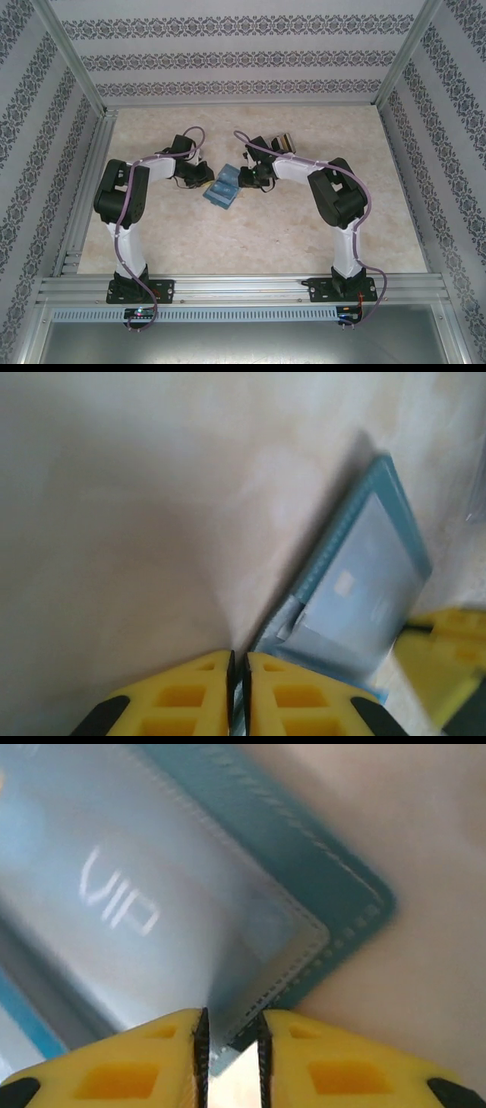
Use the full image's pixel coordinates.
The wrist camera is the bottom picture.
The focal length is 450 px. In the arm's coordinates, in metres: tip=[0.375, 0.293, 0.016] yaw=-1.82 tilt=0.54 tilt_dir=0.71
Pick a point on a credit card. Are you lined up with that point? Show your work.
Credit card: pixel (93, 844)
Where the gripper would land: (234, 1031)
Error right in the image ≈ -0.032 m
Error up in the image ≈ 0.037 m
Image right, in the arm's axes = (cos(yaw), sin(yaw)) = (cos(-1.82), sin(-1.82)) = (-0.247, -0.969)
Image up, in the arm's axes = (-sin(yaw), cos(yaw)) = (0.969, -0.247)
Move = error right * image right + error up * image up = -0.032 * (-0.247, -0.969) + 0.037 * (0.969, -0.247) = (0.044, 0.022) m
Goal = tip + move = (0.375, 0.293) + (0.044, 0.022) = (0.419, 0.315) m
Distance to move = sqrt(0.044^2 + 0.022^2) = 0.049 m
Lined up (within 0.02 m)? 0.049 >= 0.02, so no
